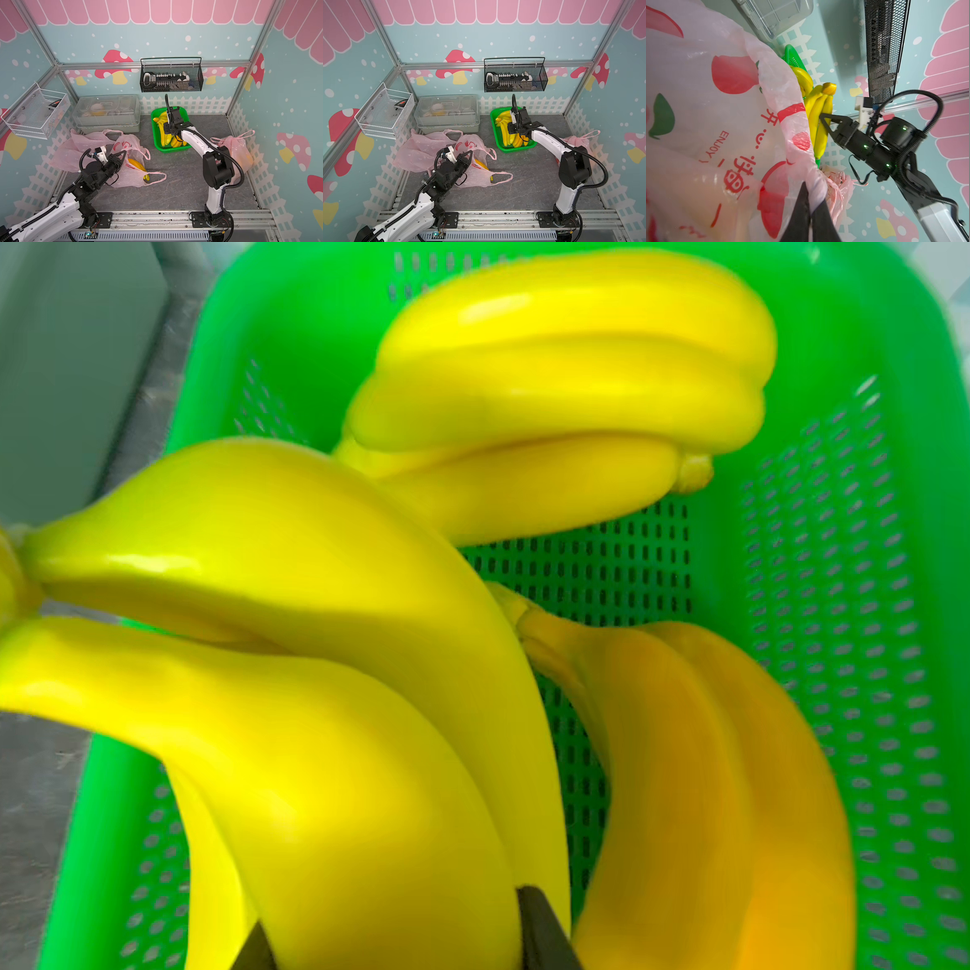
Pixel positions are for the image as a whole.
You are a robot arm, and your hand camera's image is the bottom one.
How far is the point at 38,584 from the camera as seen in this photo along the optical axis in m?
0.077

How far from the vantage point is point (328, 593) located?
3.17 inches

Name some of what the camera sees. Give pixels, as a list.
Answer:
- banana (340,754)

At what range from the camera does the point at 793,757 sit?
0.178 metres

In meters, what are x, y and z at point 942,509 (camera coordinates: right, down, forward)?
(0.142, -0.028, 0.209)

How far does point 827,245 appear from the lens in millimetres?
240

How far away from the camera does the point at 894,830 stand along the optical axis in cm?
19.9

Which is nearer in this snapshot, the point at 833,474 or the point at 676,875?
the point at 676,875

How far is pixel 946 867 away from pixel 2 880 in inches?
14.14

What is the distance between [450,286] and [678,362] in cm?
8.4

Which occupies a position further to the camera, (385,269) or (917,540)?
(385,269)

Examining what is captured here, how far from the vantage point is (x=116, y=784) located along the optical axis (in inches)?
6.16

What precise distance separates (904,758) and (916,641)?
0.035m

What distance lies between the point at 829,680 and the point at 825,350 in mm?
122

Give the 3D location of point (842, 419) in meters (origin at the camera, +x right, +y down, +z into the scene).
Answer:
(0.135, -0.067, 0.249)

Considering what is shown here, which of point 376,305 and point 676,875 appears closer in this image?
point 676,875

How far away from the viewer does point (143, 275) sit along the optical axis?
0.300m

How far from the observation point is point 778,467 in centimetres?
27.5
